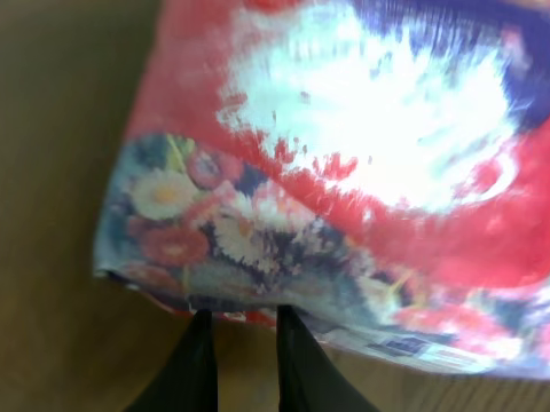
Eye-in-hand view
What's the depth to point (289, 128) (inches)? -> 4.2 in
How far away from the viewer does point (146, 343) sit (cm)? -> 12.7 cm
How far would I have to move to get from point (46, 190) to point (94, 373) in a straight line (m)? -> 0.072 m
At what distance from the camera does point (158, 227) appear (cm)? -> 10.2 cm
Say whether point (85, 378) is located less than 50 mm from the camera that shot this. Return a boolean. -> false
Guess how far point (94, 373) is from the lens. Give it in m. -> 0.122 m
